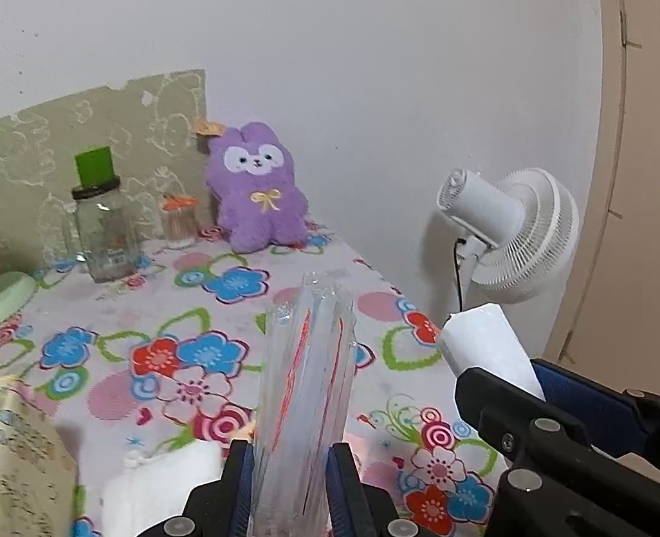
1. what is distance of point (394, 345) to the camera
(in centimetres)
37.5
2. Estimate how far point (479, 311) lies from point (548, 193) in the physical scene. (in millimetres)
642
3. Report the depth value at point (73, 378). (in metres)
0.319
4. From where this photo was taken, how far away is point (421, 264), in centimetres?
91.8
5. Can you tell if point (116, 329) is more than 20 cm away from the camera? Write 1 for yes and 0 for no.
1
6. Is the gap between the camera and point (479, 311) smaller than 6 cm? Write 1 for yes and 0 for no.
0
